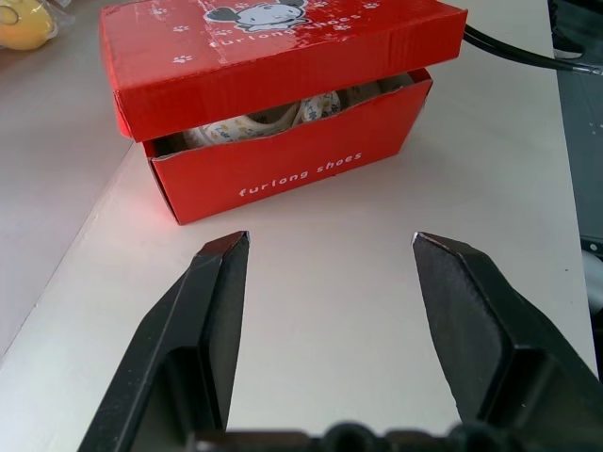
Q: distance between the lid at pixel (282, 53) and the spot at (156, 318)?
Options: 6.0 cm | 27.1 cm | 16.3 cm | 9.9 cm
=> 16.3 cm
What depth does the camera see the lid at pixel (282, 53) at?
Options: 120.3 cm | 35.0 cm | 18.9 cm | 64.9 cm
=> 18.9 cm
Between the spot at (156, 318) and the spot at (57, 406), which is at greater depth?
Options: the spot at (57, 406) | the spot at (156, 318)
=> the spot at (57, 406)
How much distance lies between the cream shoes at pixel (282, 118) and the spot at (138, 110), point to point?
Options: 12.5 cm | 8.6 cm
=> 8.6 cm
